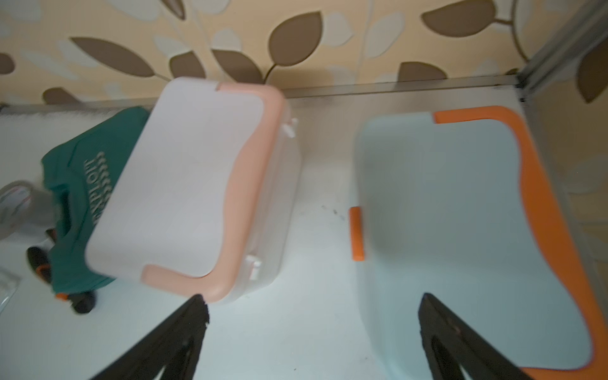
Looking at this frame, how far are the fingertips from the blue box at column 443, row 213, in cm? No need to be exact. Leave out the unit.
14

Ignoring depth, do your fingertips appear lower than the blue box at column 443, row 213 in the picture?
yes

